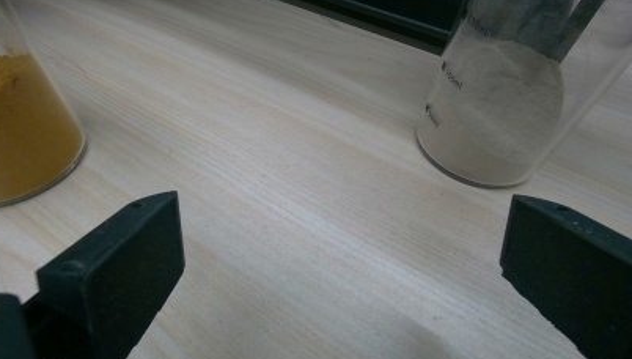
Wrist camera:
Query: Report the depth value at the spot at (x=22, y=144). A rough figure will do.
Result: I'd estimate 12 cm.
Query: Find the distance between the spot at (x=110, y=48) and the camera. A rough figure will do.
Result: Around 21 cm.
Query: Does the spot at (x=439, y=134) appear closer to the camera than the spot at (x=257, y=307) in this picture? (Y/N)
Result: N
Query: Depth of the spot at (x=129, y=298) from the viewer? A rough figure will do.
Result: Approximately 6 cm.
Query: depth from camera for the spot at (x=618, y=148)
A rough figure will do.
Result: About 18 cm.
